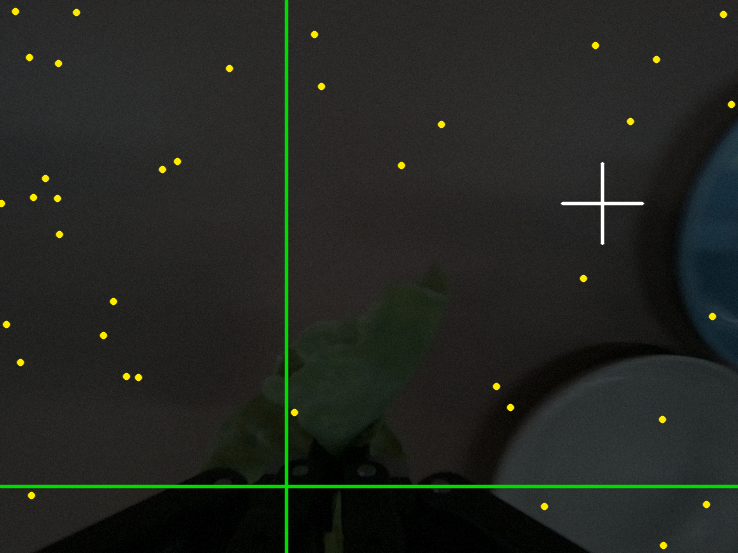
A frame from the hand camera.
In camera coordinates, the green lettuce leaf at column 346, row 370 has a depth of 12 centimetres.
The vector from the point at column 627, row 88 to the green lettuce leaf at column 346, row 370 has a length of 24 centimetres.
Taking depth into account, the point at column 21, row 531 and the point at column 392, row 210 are 32 centimetres apart.
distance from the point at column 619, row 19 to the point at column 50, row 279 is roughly 35 centimetres
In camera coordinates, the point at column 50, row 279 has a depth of 25 centimetres.
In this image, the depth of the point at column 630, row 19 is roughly 24 centimetres.
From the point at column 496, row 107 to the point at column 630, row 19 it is 9 centimetres.
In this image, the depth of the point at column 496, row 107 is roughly 25 centimetres.
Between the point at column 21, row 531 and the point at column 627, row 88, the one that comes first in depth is the point at column 627, row 88.
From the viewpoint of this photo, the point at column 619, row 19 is 24 centimetres away.
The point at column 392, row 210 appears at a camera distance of 26 centimetres.
